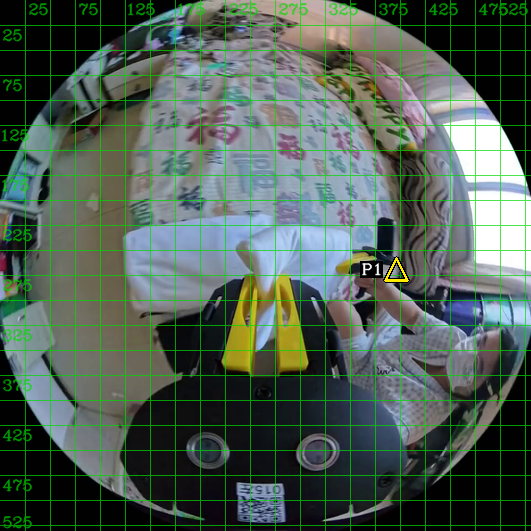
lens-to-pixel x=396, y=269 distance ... 821 mm.
